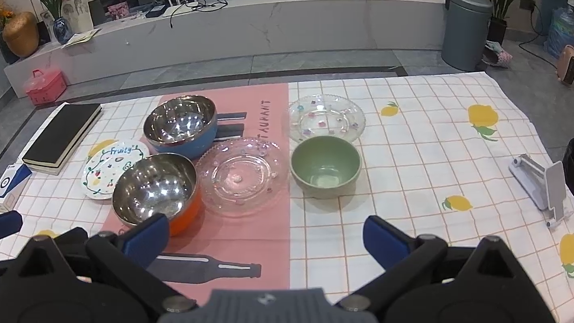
Please report the distance between the lens and the green bowl near x=326, y=163.
[1] 79.2 cm
[2] 44.8 cm
-> 2
distance from camera to the pink placemat near x=259, y=238?
[1] 39.0 cm
[2] 70.8 cm
[3] 233.8 cm
[4] 128.6 cm
-> 1
Which is the closer of the two, the grey bin near x=468, y=11 or the blue steel bowl near x=183, y=126?
[1] the grey bin
[2] the blue steel bowl
-> 2
gripper aperture needed for the green bowl near x=326, y=163?
[1] 3.4 cm
[2] 2.0 cm
[3] 5.8 cm
[4] 9.8 cm
-> 4
